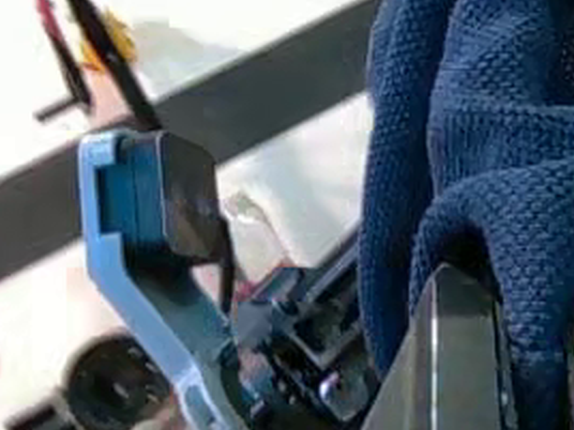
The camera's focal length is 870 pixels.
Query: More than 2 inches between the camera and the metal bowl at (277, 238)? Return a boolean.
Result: Metal bowl not found.
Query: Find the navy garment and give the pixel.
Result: (508, 58)
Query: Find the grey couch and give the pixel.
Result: Not found.
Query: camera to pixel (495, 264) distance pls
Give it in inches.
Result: 3.2 inches.
